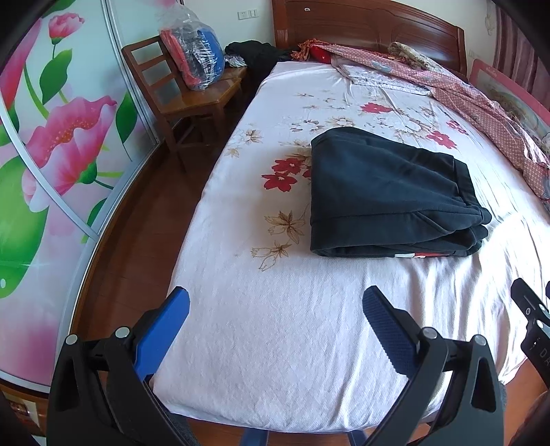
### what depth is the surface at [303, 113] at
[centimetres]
51.9 cm or so.

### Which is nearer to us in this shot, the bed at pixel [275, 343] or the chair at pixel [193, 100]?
The bed is in front.

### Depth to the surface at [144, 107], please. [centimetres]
Maybe 102.1 cm.

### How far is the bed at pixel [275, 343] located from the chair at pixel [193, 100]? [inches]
Straight line: 41.9 in.

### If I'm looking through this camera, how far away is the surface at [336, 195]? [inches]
It's roughly 9.4 in from the lens.

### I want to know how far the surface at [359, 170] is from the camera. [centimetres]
That's 26.6 cm.

